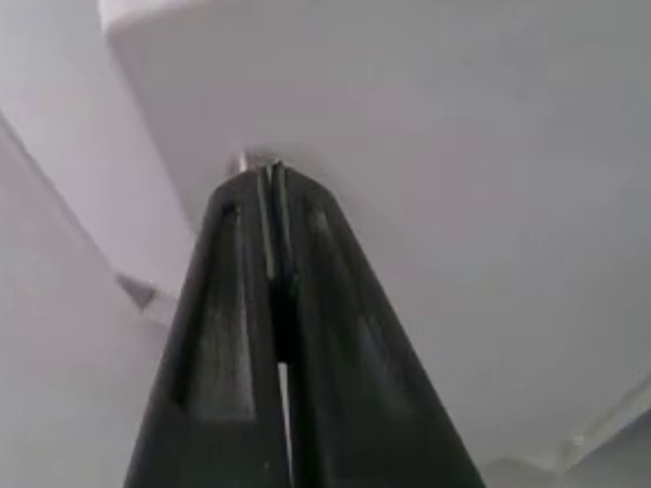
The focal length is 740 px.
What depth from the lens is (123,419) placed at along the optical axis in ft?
3.28

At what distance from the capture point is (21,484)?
970 millimetres

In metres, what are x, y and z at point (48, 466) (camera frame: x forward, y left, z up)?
(0.978, 0.378, -0.304)

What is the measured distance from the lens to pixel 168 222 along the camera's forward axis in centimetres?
70.5

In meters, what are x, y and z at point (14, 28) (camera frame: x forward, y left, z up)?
(0.480, 0.211, 0.147)

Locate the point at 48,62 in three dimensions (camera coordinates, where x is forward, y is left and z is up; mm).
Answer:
(507, 197, 130)

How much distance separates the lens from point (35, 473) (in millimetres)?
975

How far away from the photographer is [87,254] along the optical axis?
110.6 cm

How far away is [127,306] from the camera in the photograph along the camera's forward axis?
1067 millimetres

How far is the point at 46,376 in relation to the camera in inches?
40.64

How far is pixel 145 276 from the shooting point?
34.97 inches

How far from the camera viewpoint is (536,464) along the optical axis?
0.93 m
